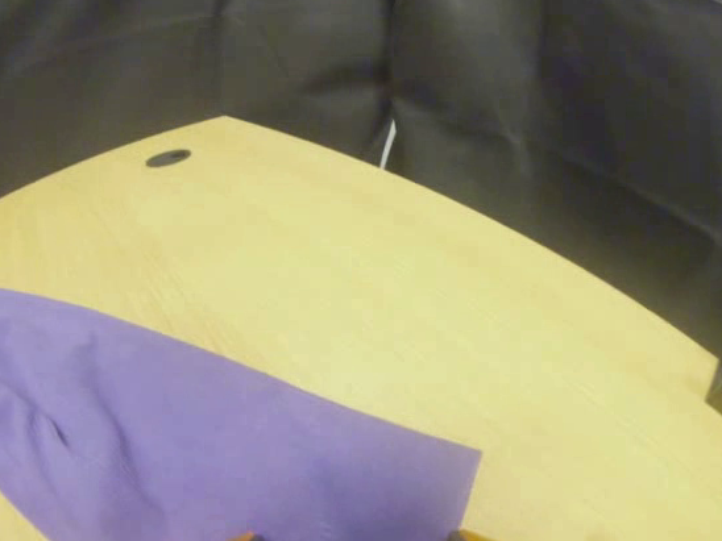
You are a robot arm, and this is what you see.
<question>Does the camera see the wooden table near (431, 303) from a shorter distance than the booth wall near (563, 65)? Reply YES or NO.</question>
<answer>YES</answer>
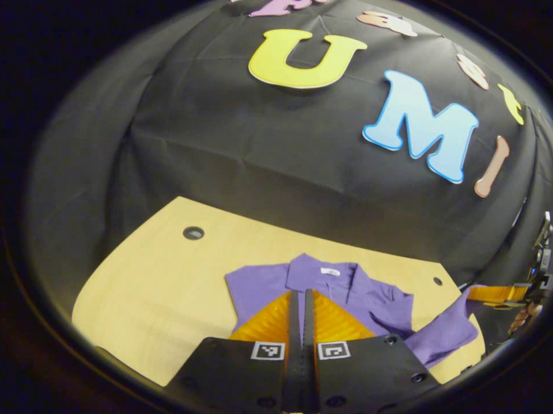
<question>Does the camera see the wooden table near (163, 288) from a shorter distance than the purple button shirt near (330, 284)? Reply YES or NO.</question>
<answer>YES</answer>
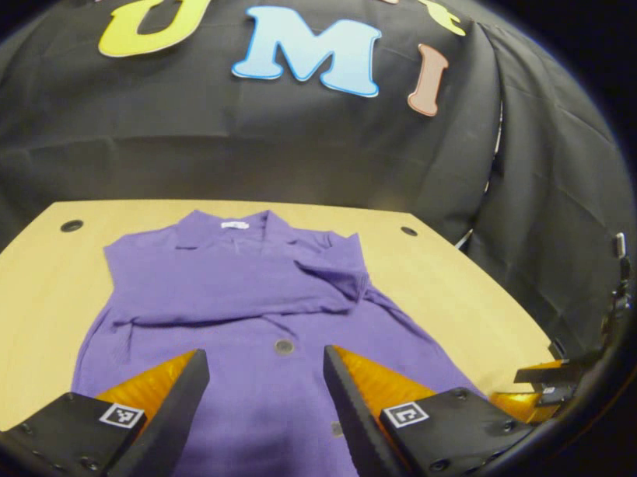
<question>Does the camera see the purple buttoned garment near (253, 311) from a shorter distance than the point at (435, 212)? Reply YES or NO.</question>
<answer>YES</answer>
